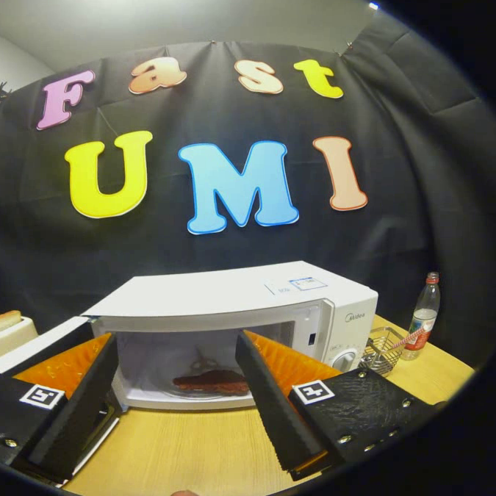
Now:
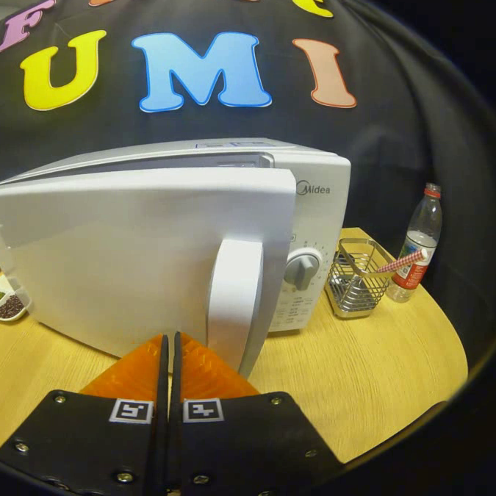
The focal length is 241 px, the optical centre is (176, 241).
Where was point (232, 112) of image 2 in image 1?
[266, 231]
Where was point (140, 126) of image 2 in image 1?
[186, 244]
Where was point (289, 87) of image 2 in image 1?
[311, 197]
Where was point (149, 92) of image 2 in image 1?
[196, 212]
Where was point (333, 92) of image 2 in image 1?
[348, 195]
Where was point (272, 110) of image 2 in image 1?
[299, 224]
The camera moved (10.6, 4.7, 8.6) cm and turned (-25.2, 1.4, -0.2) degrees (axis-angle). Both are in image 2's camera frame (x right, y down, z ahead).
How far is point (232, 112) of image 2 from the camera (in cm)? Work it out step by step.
Match in image 1: (266, 231)
Lens distortion: too large to triangulate
Depth by eye: about 50.9 cm
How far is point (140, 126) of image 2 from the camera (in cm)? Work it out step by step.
Match in image 1: (186, 244)
Lens distortion: too large to triangulate
Depth by eye: about 55.0 cm
